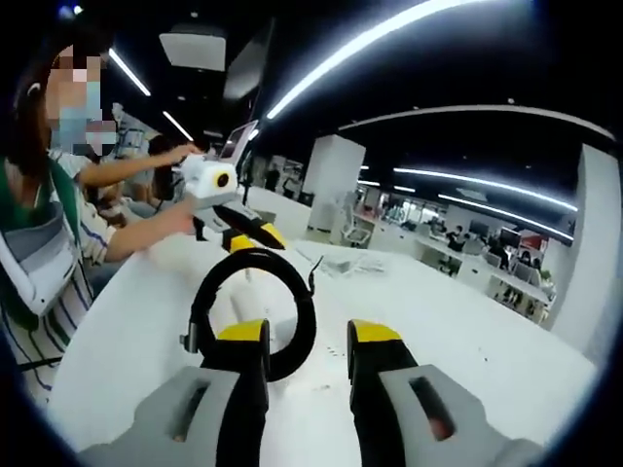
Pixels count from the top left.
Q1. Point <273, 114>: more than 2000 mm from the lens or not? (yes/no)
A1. yes

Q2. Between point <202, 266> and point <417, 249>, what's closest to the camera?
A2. point <202, 266>

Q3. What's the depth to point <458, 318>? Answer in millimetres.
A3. about 405 mm

